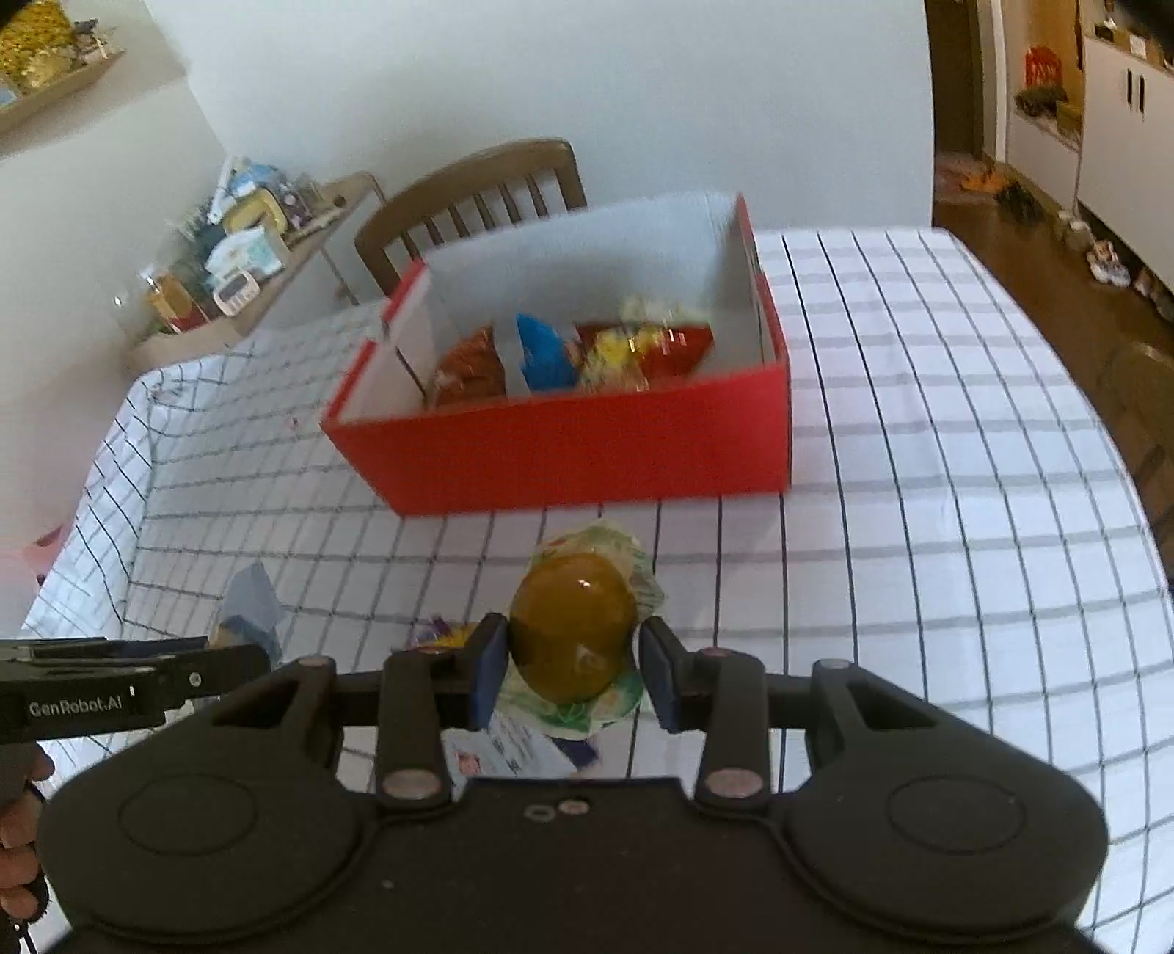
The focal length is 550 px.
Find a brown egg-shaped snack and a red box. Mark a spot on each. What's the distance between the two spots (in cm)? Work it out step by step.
Brown egg-shaped snack: pixel (572, 614), depth ~ 13.0 cm
Red box: pixel (711, 432), depth ~ 27.9 cm
Difference across the image ~ 9.5 cm
Depth difference = 27.9 - 13.0 = 14.9 cm
Straight-line distance = sqrt(difference across the image**2 + depth difference**2) = sqrt(9.5**2 + 14.9**2) = 17.7 cm
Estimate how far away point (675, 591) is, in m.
0.306
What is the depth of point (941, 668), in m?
0.229
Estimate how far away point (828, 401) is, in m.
0.352
